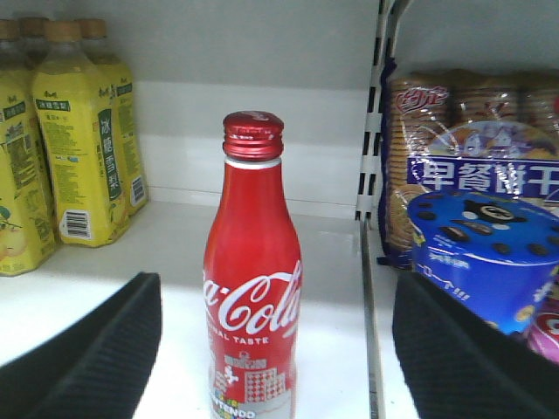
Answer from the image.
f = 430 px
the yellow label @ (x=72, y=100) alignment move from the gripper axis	17.9 cm left, 1.1 cm up
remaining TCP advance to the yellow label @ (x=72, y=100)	29.2 cm
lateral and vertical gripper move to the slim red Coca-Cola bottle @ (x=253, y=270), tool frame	1.1 cm left, 3.4 cm down
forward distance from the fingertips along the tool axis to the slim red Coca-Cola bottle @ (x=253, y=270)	7.4 cm
